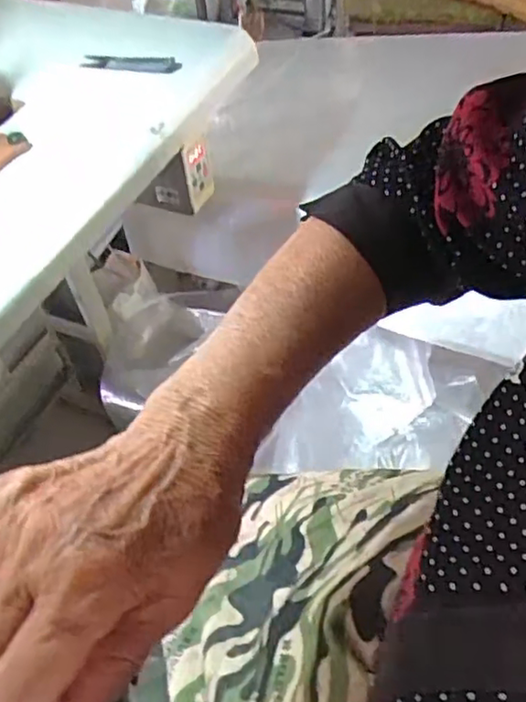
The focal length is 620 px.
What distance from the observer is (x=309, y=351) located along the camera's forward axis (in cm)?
28.8

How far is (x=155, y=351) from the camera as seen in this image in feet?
3.37

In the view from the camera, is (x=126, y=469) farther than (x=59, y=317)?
No

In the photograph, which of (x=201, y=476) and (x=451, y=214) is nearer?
(x=201, y=476)

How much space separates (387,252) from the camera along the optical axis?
1.080 ft

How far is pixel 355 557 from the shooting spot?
37.5 centimetres

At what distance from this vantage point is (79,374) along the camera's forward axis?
3.671 ft

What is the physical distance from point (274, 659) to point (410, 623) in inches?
6.39

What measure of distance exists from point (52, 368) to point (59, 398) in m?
0.06

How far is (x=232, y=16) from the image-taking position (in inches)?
101.20

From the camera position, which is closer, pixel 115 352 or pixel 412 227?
pixel 412 227

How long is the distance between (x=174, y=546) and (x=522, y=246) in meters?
0.20

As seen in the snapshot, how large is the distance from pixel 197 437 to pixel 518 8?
136.7 cm

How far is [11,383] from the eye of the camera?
3.468ft

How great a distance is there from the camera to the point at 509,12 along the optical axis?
1.28 meters

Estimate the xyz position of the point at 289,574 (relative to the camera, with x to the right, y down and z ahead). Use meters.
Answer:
(0.021, 0.174, 0.482)

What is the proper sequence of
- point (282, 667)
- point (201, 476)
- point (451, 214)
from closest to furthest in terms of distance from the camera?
1. point (201, 476)
2. point (451, 214)
3. point (282, 667)

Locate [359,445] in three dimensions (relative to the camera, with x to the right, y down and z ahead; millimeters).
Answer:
(135, 131, 867)

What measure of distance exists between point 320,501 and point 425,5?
121.5 cm

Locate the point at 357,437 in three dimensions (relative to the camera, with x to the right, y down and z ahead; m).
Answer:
(0.132, 0.120, 0.869)

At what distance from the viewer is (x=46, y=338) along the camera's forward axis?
3.497ft

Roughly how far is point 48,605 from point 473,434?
18.6 centimetres

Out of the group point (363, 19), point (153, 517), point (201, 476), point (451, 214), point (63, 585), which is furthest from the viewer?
point (363, 19)
